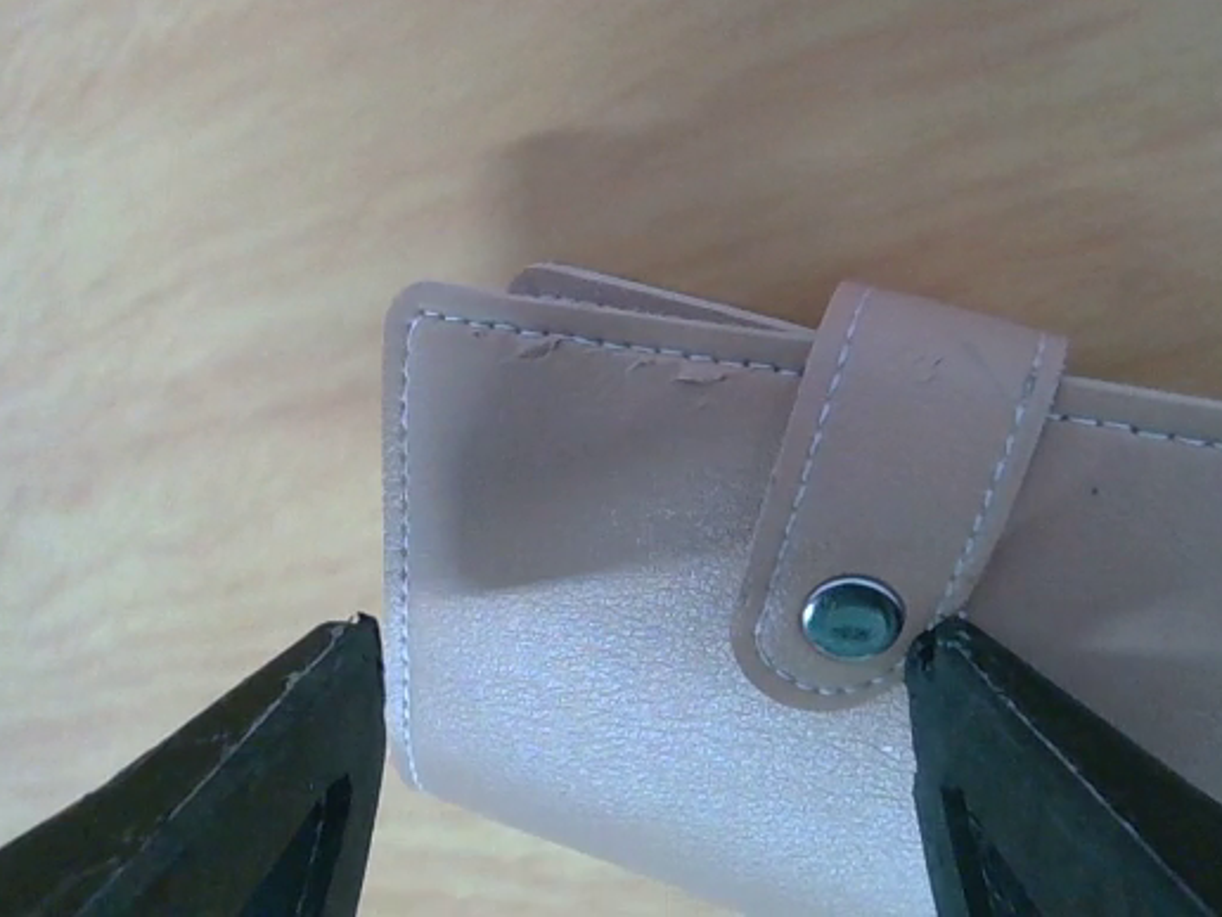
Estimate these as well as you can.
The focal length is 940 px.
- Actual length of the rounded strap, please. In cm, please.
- 4 cm.
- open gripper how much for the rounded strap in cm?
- 2 cm.
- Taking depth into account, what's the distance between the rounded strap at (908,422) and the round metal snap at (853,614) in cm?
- 2 cm.
